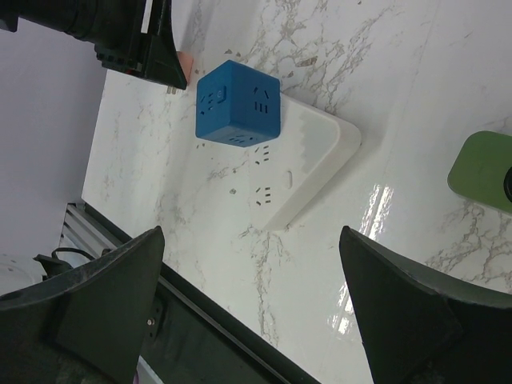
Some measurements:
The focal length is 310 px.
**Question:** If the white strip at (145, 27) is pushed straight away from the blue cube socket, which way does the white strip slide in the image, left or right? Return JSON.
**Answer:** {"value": "left"}

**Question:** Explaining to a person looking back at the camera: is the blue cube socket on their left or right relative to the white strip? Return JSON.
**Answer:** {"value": "left"}

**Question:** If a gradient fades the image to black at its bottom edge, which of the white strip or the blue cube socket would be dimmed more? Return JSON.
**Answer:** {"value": "the blue cube socket"}

